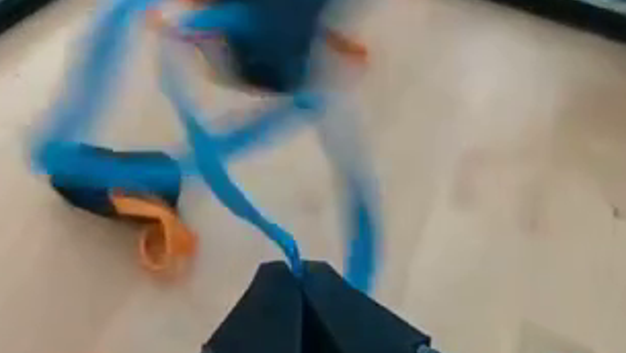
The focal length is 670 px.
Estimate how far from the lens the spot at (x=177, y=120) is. That's 33.0 centimetres.
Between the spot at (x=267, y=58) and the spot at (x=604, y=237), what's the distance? Around 27.3 centimetres, point to point.
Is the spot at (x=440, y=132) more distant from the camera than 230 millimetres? yes
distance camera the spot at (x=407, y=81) Its depth is about 39.7 centimetres.
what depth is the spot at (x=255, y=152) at Roughly 32.4 centimetres.
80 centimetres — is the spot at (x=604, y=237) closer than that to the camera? yes
